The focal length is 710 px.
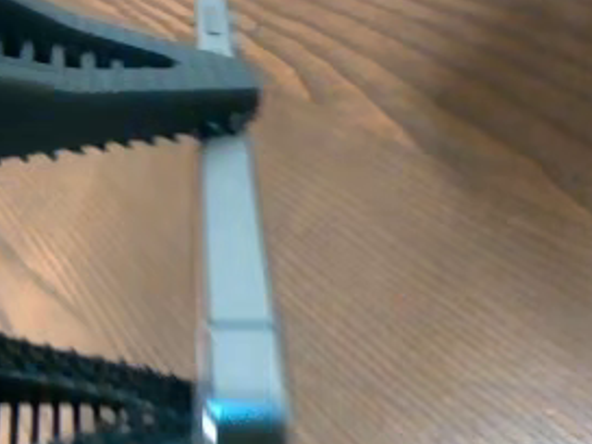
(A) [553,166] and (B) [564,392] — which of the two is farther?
(A) [553,166]

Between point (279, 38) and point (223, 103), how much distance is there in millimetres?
288

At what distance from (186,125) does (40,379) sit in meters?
0.084

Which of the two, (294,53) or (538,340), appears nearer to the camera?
(538,340)

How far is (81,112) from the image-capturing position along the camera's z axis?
0.334 feet

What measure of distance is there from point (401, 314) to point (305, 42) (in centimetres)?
16.1

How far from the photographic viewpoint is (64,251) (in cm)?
47.1

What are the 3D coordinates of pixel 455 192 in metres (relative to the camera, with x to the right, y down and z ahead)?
(0.065, -0.012, 0.294)

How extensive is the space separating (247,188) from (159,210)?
1.064 feet

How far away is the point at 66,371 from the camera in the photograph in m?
0.167

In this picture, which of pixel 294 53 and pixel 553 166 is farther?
pixel 294 53

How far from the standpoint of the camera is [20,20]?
117 mm

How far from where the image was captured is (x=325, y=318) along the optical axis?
1.039ft

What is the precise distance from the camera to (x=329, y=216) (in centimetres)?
33.3

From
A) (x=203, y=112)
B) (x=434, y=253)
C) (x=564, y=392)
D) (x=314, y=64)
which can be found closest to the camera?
(x=203, y=112)

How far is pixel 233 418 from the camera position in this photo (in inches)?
2.60

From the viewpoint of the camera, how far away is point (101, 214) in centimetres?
45.4

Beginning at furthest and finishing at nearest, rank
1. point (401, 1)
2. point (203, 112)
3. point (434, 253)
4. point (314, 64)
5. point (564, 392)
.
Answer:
point (314, 64) > point (401, 1) > point (434, 253) > point (564, 392) > point (203, 112)

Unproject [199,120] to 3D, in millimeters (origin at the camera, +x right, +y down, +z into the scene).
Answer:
(-16, -16, 115)

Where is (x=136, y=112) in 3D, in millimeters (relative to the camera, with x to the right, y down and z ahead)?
(-24, -17, 107)

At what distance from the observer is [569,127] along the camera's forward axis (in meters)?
0.272

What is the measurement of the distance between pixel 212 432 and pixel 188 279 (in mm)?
321

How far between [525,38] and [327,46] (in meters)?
0.106
